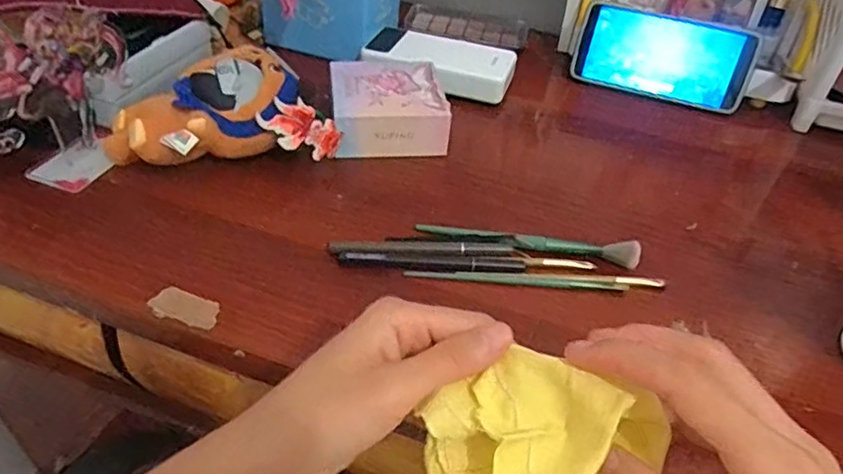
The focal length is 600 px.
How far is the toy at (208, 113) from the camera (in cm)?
46.4
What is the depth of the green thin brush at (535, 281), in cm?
40.5
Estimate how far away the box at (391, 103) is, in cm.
52.0
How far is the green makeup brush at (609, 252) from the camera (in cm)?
42.6
